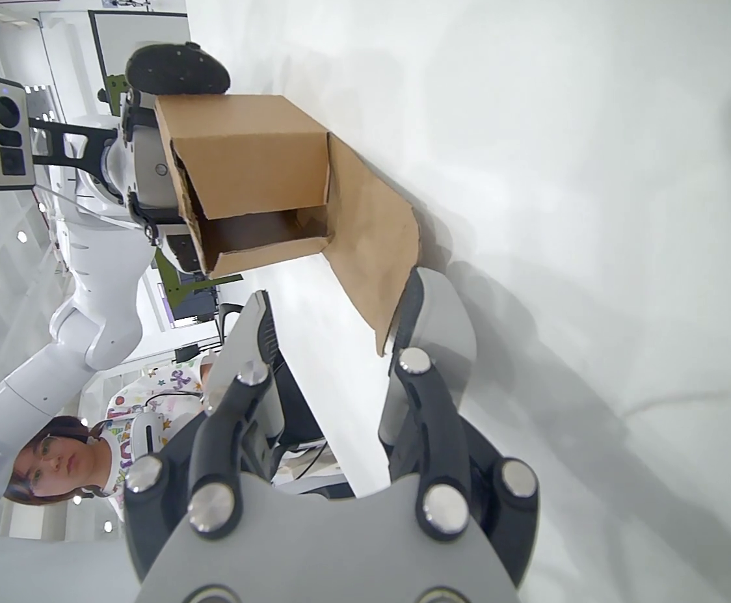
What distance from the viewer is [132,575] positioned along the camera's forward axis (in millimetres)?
326

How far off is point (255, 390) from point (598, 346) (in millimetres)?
98

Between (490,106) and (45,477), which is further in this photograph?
(45,477)

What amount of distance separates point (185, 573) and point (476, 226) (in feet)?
0.405

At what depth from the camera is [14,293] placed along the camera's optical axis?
416.6 cm

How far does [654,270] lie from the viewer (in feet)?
0.244

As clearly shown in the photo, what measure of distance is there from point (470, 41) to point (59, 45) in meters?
6.654

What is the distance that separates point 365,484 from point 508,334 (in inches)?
10.34

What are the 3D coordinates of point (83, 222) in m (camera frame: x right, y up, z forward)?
(-0.310, 0.087, 0.306)

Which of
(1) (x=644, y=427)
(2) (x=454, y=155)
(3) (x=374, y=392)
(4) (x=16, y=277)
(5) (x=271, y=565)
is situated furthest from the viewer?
(4) (x=16, y=277)

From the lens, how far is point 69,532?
318.8 centimetres

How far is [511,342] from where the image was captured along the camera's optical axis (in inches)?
4.64

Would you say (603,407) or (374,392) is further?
(374,392)

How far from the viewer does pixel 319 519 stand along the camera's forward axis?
0.186 ft

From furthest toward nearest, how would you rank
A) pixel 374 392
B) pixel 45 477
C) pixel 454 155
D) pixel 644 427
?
1. pixel 45 477
2. pixel 374 392
3. pixel 454 155
4. pixel 644 427

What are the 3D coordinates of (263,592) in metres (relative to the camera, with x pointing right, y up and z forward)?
(-0.016, -0.045, 0.045)

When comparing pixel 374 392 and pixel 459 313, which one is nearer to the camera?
pixel 459 313

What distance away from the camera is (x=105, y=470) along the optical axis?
0.704m

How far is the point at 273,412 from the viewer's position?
86 mm

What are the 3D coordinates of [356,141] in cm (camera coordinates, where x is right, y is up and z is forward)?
(-0.5, 9.0, 16.9)

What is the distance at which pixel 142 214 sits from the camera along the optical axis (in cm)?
19.3

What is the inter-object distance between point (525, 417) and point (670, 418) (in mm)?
49

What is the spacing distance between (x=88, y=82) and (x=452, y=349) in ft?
21.535
